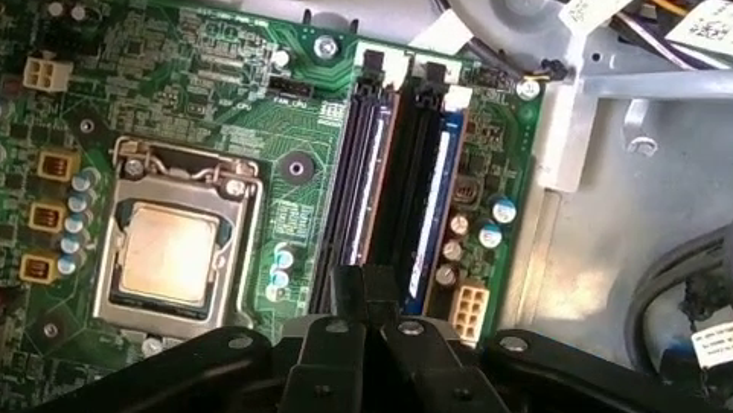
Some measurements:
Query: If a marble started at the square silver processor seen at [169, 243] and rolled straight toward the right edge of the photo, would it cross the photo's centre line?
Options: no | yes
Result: yes
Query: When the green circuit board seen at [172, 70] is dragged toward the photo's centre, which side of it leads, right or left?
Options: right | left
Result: right
